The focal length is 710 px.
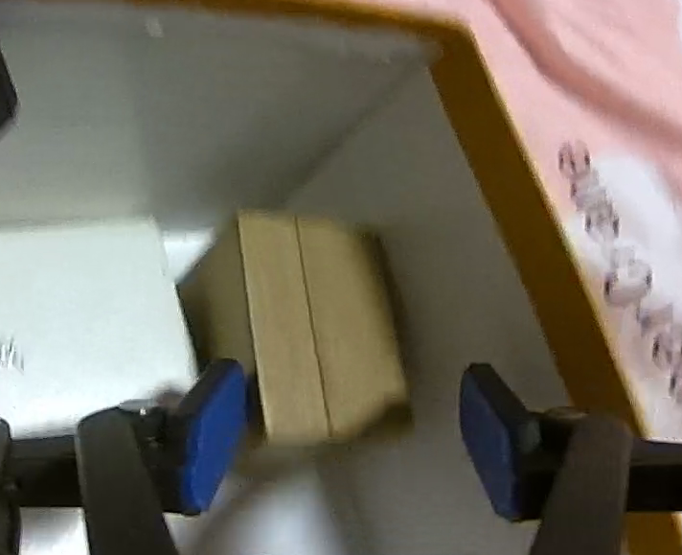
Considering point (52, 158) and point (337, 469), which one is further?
point (337, 469)

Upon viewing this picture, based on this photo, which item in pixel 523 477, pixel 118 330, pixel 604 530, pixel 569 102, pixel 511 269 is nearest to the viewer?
pixel 604 530

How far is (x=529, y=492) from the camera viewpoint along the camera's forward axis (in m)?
0.096

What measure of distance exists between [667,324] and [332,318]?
19.0 cm

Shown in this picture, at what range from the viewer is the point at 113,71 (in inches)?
5.28

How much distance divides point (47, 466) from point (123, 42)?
8.0 cm

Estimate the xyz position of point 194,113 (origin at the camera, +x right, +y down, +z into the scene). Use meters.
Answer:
(-0.033, -0.036, 0.157)

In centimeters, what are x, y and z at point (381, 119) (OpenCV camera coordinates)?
(1.0, -3.9, 17.4)

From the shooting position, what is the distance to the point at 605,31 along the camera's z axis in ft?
1.137

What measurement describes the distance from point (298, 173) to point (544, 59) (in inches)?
7.89

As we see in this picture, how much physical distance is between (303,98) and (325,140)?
2.1 cm

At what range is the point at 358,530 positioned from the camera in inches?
7.54

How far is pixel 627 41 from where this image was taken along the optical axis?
349 mm

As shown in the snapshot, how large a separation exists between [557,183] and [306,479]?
192 mm

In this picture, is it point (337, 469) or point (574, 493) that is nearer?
point (574, 493)

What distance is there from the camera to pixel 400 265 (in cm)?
17.3

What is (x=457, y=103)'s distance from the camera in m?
0.157

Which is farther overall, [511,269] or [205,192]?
[205,192]

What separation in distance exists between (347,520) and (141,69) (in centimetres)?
13.1

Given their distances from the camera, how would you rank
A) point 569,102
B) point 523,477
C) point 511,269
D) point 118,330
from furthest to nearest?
point 569,102
point 118,330
point 511,269
point 523,477

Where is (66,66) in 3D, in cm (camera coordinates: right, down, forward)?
(-5.3, -4.0, 12.7)

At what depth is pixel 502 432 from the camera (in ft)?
0.337

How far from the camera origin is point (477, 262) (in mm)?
158
